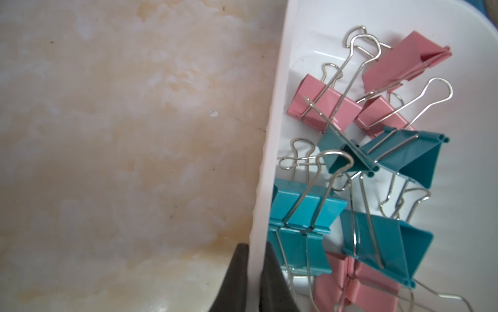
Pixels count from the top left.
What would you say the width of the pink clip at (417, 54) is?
2.7 cm
